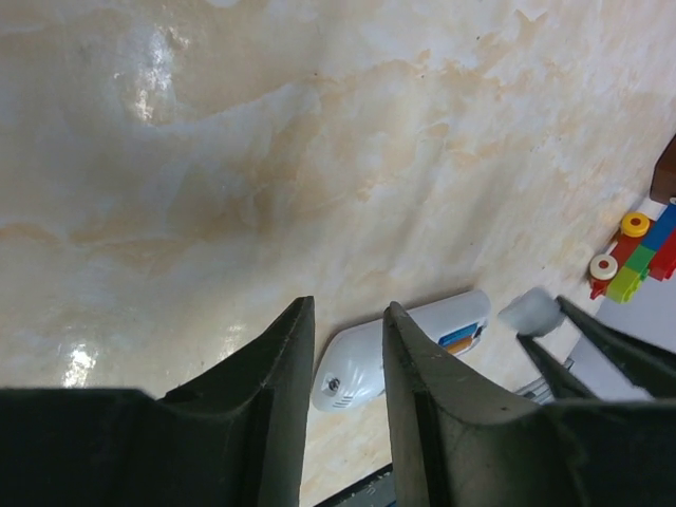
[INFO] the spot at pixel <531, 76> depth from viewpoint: 218 mm.
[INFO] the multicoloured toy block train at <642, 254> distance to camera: 509 mm.
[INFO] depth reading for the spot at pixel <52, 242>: 106 mm.
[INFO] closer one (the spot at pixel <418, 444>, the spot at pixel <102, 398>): The spot at pixel <102, 398>.
